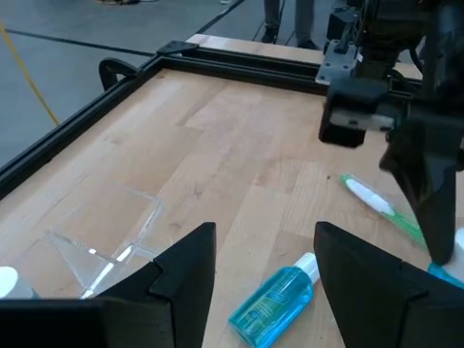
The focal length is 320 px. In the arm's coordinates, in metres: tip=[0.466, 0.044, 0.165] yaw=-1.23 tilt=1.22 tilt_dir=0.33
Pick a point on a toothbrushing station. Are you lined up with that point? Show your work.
Toothbrushing station: at (107, 241)
Going straight down, the gripper lands: below the image
Error right in the image ≈ -0.132 m
Error up in the image ≈ 0.120 m
Image right, in the arm's axes = (cos(yaw), sin(yaw)) = (cos(-1.23), sin(-1.23)) = (0.334, -0.942)
Image up, in the arm's axes = (-sin(yaw), cos(yaw)) = (0.942, 0.334)
Move = error right × image right + error up × image up = -0.132 × (0.334, -0.942) + 0.120 × (0.942, 0.334) = (0.069, 0.164) m
Target = tip + move = (0.466, 0.044) + (0.069, 0.164) = (0.535, 0.208) m
Distance to move = √(0.069² + 0.164²) = 0.178 m
Lined up (within 0.02 m)? 0.178 ≥ 0.02, so no
